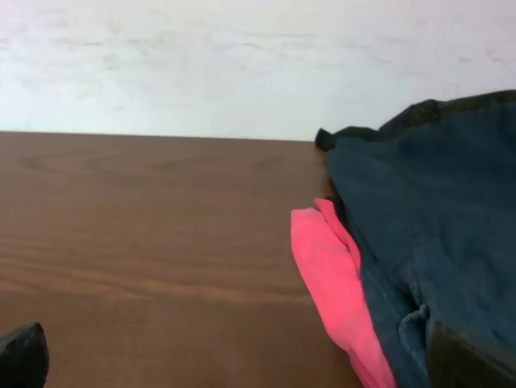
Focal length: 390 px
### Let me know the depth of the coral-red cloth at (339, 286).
33.3 cm

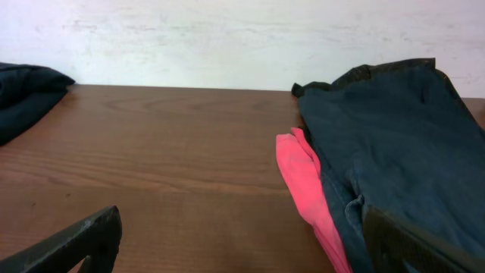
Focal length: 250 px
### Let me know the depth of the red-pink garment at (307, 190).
32.4 cm

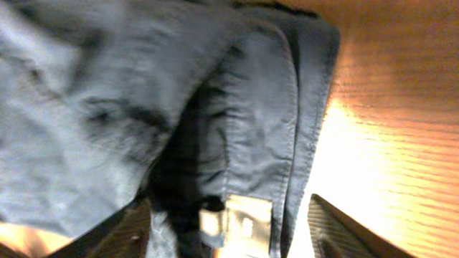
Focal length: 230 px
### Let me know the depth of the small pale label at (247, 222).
16.2 cm

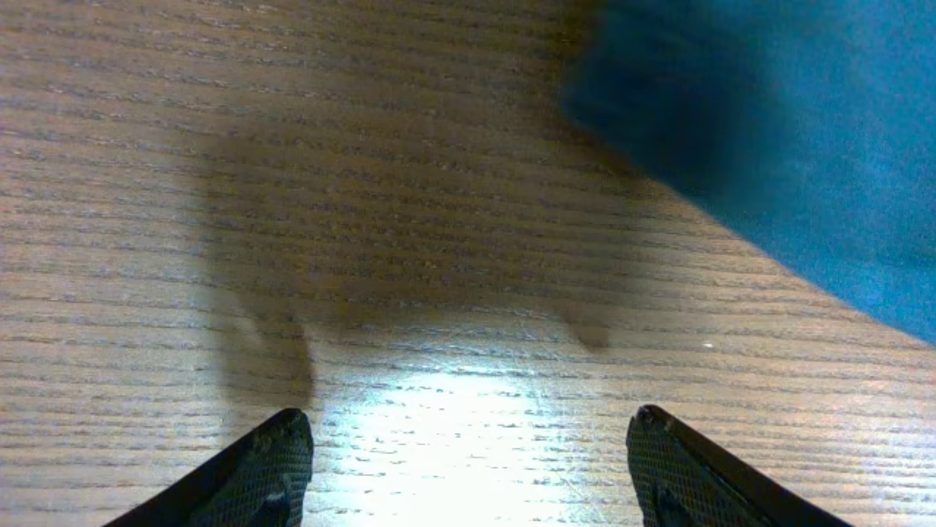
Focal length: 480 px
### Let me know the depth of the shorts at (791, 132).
10.7 cm

